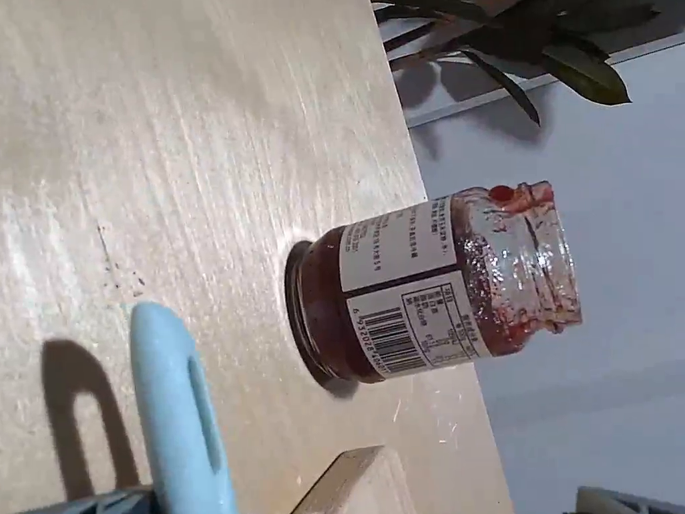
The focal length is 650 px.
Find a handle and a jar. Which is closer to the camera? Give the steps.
Handle: pixel (185, 450), depth: about 9.8 cm
Jar: pixel (434, 284), depth: about 20.1 cm
Depths: 9.8 < 20.1
Closer: handle
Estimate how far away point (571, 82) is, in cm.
137.8
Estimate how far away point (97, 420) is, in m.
0.13
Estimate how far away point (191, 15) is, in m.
0.20
